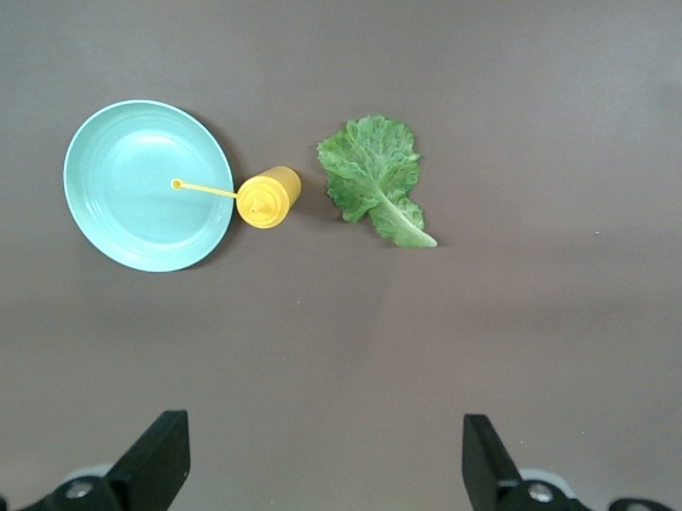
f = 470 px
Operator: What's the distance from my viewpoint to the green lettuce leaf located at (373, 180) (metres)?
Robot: 0.536 metres
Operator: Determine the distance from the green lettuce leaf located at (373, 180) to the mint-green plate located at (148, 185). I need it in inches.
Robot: 10.6 inches
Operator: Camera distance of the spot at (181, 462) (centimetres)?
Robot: 14.8 centimetres
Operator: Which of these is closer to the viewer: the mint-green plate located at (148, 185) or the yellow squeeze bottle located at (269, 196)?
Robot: the yellow squeeze bottle
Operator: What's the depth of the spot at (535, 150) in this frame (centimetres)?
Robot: 53.9 centimetres
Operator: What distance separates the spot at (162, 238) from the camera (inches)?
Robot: 23.0 inches
